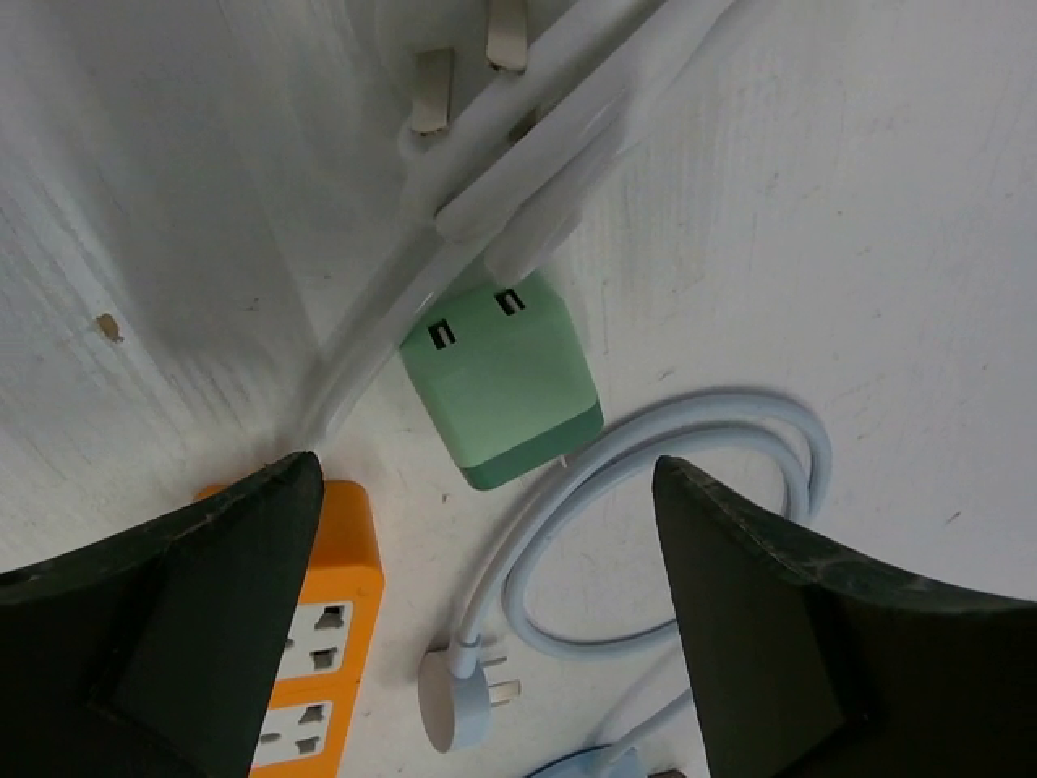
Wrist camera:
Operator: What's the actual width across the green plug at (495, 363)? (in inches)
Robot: 1.6 inches
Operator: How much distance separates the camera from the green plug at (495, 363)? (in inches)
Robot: 5.9 inches
